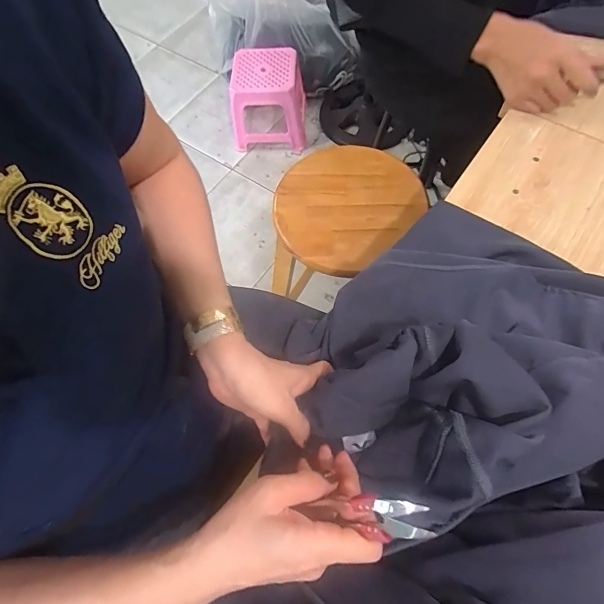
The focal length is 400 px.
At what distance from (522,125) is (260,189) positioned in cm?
104.8

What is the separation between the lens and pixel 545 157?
1.837 feet

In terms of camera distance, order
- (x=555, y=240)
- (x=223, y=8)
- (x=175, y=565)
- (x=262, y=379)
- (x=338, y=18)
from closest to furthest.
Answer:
(x=175, y=565), (x=262, y=379), (x=555, y=240), (x=338, y=18), (x=223, y=8)

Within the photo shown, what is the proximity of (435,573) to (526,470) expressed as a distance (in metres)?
0.098

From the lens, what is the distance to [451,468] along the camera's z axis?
296 millimetres

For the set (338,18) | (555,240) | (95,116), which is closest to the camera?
(95,116)

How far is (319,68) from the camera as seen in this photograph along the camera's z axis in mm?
1536

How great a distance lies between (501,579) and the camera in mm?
263

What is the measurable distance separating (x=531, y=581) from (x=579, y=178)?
50.3cm

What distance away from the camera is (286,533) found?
25.4 centimetres

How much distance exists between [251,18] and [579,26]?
1.164 metres

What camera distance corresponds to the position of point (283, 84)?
138.1 centimetres

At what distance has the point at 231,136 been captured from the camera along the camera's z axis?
1.717 meters

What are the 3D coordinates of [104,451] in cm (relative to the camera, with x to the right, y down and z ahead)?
(-13.1, 9.9, 26.9)

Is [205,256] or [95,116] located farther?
[205,256]

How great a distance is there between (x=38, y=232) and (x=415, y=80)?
770 millimetres

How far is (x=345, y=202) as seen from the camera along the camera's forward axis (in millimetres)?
741

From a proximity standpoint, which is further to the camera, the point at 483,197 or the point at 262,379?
the point at 483,197

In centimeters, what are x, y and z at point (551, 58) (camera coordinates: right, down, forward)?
(33.2, -32.4, 53.5)

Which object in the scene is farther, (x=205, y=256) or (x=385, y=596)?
(x=205, y=256)

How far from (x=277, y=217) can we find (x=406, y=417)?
477 mm

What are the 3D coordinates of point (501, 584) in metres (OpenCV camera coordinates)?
(0.129, 0.183, 0.261)

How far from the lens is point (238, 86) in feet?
4.542
